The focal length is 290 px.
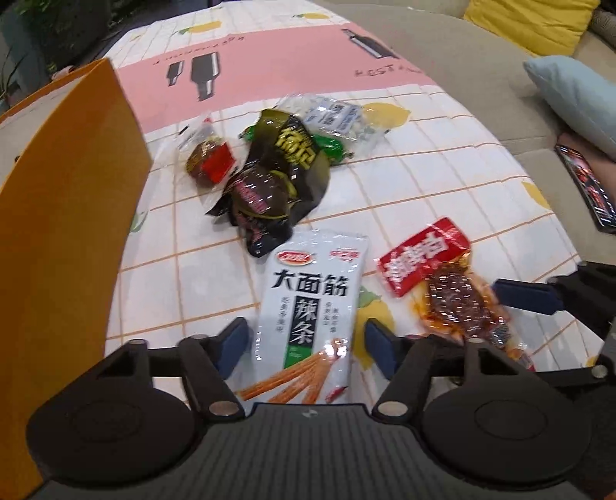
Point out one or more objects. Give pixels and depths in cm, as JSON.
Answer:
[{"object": "white spicy-strip packet", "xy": [308, 308], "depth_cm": 16.0}, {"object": "orange box", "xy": [69, 192], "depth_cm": 12.2}, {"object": "checked tablecloth", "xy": [424, 185], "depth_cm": 22.1}, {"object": "meat packet", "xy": [443, 285], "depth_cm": 16.7}]

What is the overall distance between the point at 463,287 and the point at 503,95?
0.39 m

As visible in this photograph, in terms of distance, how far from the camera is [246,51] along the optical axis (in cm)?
35.4

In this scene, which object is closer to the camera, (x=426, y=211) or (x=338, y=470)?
(x=338, y=470)

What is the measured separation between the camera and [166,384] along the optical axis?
0.14 metres

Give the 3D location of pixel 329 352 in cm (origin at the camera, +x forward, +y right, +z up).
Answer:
(14.9, 1.0, -5.1)

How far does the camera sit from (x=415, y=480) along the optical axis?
0.04 meters

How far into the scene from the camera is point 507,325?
0.509 ft

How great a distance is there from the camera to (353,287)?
165mm

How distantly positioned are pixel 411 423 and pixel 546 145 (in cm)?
44.0

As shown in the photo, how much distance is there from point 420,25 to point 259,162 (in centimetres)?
63.0

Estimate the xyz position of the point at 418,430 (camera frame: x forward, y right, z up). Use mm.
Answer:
(52, 24, -38)

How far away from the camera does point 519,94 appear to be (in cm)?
34.3

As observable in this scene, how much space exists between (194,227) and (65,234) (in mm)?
96

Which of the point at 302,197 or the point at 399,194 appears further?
the point at 399,194

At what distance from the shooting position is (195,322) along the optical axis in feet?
0.55

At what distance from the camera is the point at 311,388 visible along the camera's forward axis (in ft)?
0.46

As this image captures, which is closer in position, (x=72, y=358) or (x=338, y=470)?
(x=338, y=470)
